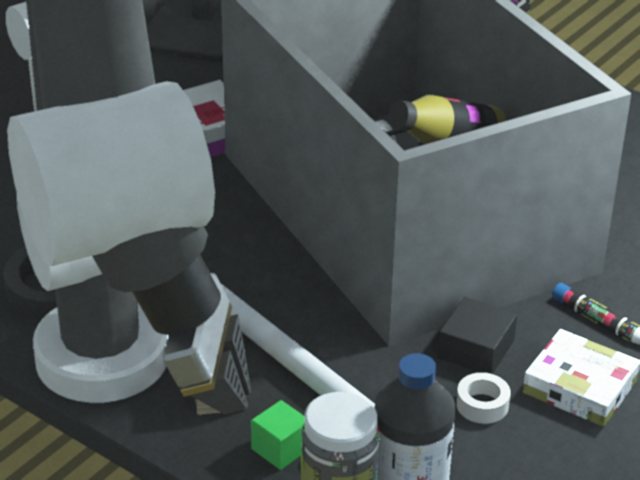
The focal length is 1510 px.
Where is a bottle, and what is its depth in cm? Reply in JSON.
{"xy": [442, 117], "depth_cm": 157.4}
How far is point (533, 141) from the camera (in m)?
1.435
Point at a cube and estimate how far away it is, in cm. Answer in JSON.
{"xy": [278, 434], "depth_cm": 134.3}
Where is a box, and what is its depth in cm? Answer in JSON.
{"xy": [477, 336], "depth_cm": 145.6}
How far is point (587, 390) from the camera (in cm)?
141.0
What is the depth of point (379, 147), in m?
1.393
